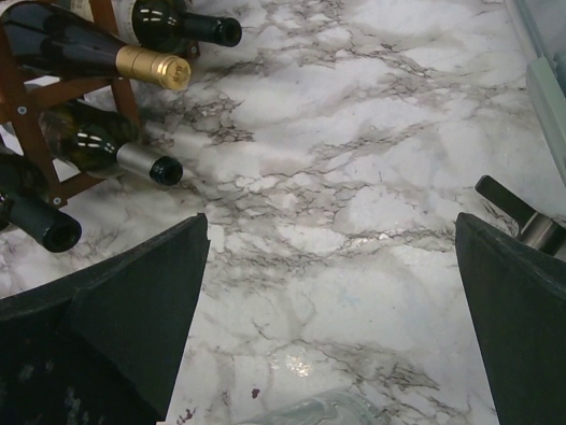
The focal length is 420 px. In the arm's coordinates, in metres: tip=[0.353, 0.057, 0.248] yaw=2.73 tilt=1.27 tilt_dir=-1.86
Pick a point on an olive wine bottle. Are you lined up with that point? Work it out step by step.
Olive wine bottle: at (24, 190)
Going straight down, the gripper lands at: (448, 288)
Error right in the image ≈ -0.335 m
Error up in the image ≈ 0.085 m
Image right, in the arm's axes = (cos(yaw), sin(yaw)) = (cos(2.73), sin(2.73)) = (-0.916, 0.400)
Image up, in the arm's axes = (-sin(yaw), cos(yaw)) = (-0.400, -0.916)
Move = error right · image right + error up · image up = -0.335 · (-0.916, 0.400) + 0.085 · (-0.400, -0.916) = (0.273, -0.212) m
Goal = tip + move = (0.353, 0.057) + (0.273, -0.212) = (0.626, -0.155) m
Length of the move = √(0.273² + (-0.212)²) = 0.346 m
Lined up (within 0.02 m)? 0.346 ≥ 0.02, so no
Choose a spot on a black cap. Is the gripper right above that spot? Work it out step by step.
Black cap: at (167, 169)
Going straight down, the gripper lands at: (448, 288)
Error right in the image ≈ -0.238 m
Error up in the image ≈ 0.113 m
Image right, in the arm's axes = (cos(yaw), sin(yaw)) = (cos(2.73), sin(2.73)) = (-0.916, 0.400)
Image up, in the arm's axes = (-sin(yaw), cos(yaw)) = (-0.400, -0.916)
Move = error right · image right + error up · image up = -0.238 · (-0.916, 0.400) + 0.113 · (-0.400, -0.916) = (0.173, -0.199) m
Goal = tip + move = (0.353, 0.057) + (0.173, -0.199) = (0.526, -0.142) m
Length of the move = √(0.173² + (-0.199)²) = 0.264 m
Lined up (within 0.02 m)? 0.264 ≥ 0.02, so no
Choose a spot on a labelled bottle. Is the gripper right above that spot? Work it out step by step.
Labelled bottle: at (155, 20)
Going straight down, the gripper lands at: (448, 288)
Error right in the image ≈ -0.266 m
Error up in the image ≈ 0.283 m
Image right, in the arm's axes = (cos(yaw), sin(yaw)) = (cos(2.73), sin(2.73)) = (-0.916, 0.400)
Image up, in the arm's axes = (-sin(yaw), cos(yaw)) = (-0.400, -0.916)
Move = error right · image right + error up · image up = -0.266 · (-0.916, 0.400) + 0.283 · (-0.400, -0.916) = (0.130, -0.366) m
Goal = tip + move = (0.353, 0.057) + (0.130, -0.366) = (0.483, -0.309) m
Length of the move = √(0.130² + (-0.366)²) = 0.388 m
Lined up (within 0.02 m)? 0.388 ≥ 0.02, so no
